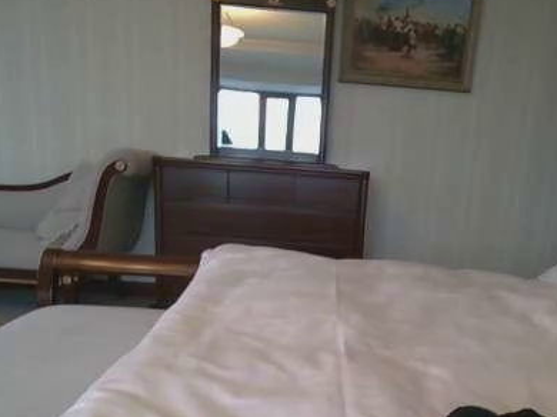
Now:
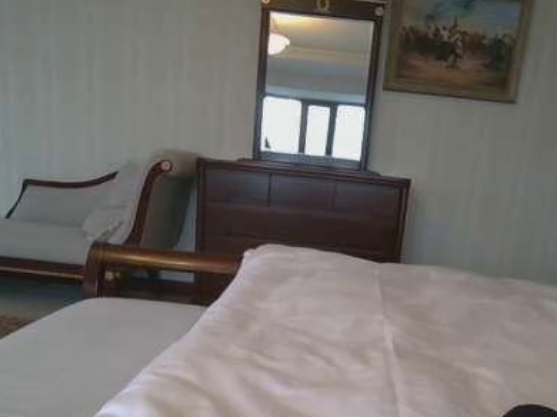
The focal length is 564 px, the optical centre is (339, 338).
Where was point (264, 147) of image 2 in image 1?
[222, 143]
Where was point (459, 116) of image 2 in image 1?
[415, 107]
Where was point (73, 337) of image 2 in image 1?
[27, 349]
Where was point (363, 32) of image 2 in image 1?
[316, 23]
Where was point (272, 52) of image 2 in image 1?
[225, 45]
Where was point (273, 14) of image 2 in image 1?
[224, 8]
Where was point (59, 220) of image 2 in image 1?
[12, 224]
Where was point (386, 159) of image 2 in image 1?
[344, 151]
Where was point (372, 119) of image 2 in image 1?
[328, 112]
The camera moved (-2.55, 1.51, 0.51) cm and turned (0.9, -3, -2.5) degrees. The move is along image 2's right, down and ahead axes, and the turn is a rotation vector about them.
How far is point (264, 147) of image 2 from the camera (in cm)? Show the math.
Match in image 1: (222, 143)
Lens distortion: small
With the camera's turn undone = (222, 143) rotated by (-0.9, 3, 2.5) degrees = (261, 150)
Parallax in x = 261 − 264 = -3 px, too small to triangulate
Depth ≈ 343.3 cm
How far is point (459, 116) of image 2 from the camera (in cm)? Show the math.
Match in image 1: (415, 107)
Lens distortion: small
With the camera's turn undone = (415, 107) rotated by (-0.9, 3, 2.5) degrees = (455, 119)
Parallax in x = 455 − 459 = -4 px, too small to triangulate
Depth ≈ 341.7 cm
